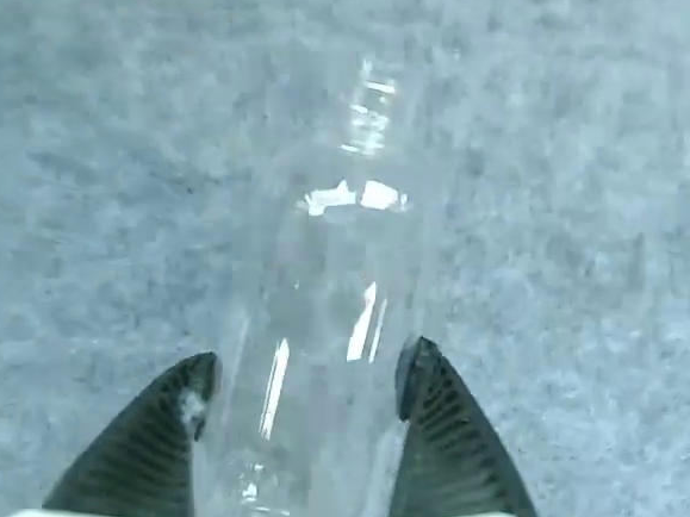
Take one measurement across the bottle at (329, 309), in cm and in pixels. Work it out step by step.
Actual size ≈ 4.6 cm
Edges: (253, 291), (416, 331)
Apparent size = √((416 - 253)² + (331 - 291)²) = 168 px
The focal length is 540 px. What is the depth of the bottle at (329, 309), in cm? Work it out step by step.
Distance from the camera = focal length × actual size / apparent size = 540 × 4.6 / 168 = 14.8 cm
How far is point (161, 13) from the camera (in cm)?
13.9
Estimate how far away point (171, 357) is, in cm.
14.6
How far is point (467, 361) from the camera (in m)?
0.16
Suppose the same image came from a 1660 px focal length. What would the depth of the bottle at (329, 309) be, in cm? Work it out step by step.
Distance from the camera = focal length × actual size / apparent size = 1660 × 4.6 / 168 = 45.5 cm
